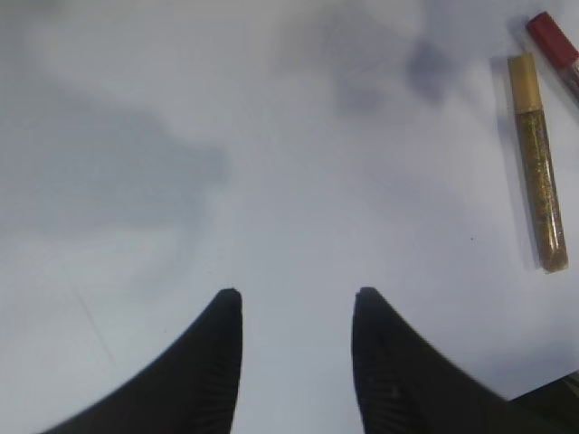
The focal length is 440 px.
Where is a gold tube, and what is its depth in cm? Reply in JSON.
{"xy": [536, 163], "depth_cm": 25.8}
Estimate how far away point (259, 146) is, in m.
0.245
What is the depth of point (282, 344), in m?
0.259
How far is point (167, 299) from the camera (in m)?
0.247
